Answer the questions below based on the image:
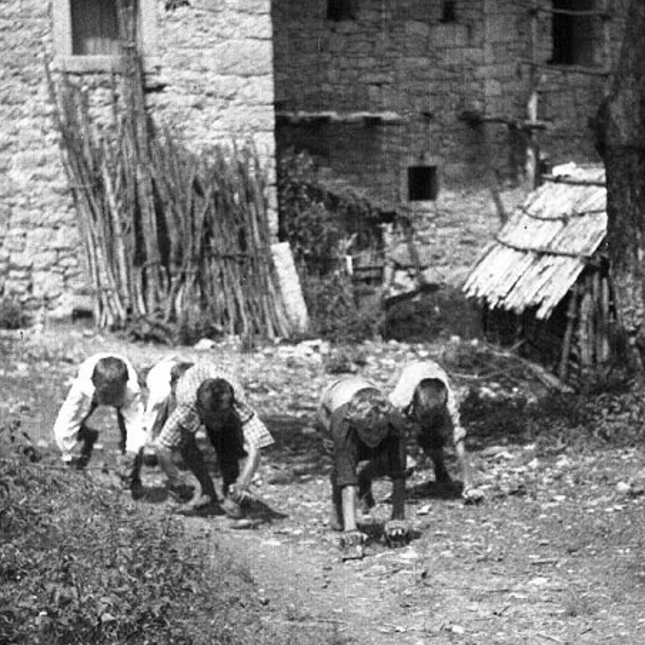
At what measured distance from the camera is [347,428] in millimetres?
8961

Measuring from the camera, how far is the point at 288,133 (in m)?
19.1

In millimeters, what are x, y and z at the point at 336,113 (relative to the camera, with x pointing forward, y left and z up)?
(19062, -162, 2450)

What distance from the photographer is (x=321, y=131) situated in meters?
19.3

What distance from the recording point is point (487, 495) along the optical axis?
1024 centimetres

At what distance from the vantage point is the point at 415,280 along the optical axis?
64.8ft

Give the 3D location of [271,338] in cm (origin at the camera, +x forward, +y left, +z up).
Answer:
(1711, 53, -17)

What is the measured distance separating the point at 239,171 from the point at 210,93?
89cm

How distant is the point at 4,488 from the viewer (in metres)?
8.29

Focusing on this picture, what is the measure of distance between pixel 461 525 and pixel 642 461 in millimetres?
1858

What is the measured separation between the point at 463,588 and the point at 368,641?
3.30 feet

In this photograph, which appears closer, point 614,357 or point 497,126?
point 614,357

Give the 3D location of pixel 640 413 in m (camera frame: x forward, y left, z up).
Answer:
(11.56, -2.29, -0.65)

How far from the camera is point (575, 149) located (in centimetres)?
2046

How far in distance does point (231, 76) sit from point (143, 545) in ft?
34.0

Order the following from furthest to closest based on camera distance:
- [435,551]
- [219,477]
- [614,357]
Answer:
[614,357] → [219,477] → [435,551]

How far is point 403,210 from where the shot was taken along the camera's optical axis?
19.7m

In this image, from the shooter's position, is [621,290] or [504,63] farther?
[504,63]

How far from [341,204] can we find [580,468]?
353 inches

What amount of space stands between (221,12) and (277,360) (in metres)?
3.88

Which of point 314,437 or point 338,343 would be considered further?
point 338,343

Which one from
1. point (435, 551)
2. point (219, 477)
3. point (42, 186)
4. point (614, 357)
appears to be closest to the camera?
point (435, 551)

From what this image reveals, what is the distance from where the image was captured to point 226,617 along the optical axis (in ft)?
24.0
